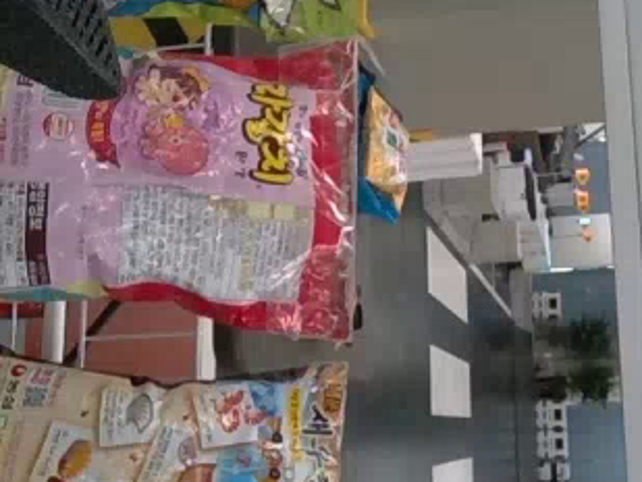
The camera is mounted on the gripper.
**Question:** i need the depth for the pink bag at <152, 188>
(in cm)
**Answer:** 45.5 cm

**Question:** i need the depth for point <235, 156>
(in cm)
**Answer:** 46.1 cm

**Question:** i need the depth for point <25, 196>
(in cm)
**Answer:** 45.6 cm

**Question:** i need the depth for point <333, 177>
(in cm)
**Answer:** 47.8 cm

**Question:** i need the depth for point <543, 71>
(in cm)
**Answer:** 206.8 cm

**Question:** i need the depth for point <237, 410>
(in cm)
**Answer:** 43.6 cm

